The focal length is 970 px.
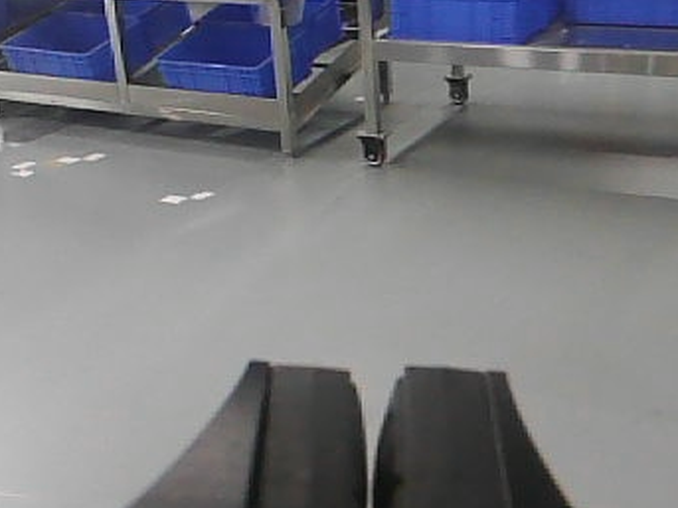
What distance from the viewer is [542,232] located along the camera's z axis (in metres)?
2.324

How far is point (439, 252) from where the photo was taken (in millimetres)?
2263

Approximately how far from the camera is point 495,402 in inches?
4.23

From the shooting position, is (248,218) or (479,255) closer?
(479,255)

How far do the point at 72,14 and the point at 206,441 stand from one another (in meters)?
3.595

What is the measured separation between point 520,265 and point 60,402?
1.017m

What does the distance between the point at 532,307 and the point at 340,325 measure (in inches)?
15.49

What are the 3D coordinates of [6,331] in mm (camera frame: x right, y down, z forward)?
(-682, 158, 2033)

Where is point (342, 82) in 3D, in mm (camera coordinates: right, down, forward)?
(14, -559, 3155)

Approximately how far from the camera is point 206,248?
2.345 m

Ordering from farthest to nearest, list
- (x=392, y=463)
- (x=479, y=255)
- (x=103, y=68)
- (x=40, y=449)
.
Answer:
(x=103, y=68), (x=479, y=255), (x=40, y=449), (x=392, y=463)

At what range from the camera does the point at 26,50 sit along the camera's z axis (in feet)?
10.663

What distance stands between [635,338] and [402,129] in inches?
55.31

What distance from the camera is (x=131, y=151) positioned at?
304.8cm

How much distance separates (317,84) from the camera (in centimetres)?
300.5

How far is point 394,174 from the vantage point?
273.1cm

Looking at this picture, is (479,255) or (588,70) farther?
(588,70)

